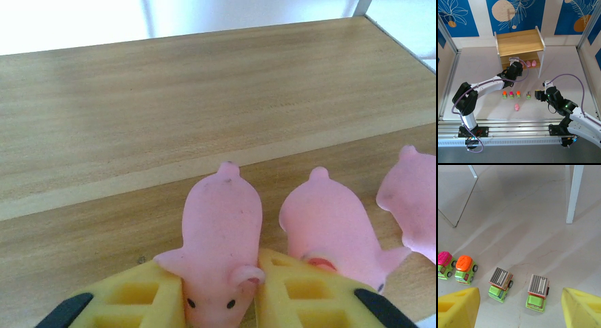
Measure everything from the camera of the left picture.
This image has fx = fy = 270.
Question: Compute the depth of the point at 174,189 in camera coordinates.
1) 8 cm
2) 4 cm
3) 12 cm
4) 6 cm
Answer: 3)

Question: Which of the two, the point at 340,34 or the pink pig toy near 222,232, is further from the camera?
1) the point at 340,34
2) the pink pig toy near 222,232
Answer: 1)

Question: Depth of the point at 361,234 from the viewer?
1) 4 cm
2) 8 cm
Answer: 2)

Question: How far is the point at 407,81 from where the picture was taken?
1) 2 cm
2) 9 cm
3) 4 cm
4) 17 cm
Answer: 4)

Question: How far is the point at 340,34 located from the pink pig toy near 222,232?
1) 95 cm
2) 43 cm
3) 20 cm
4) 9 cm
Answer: 3)

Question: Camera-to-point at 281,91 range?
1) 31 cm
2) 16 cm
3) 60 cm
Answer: 2)

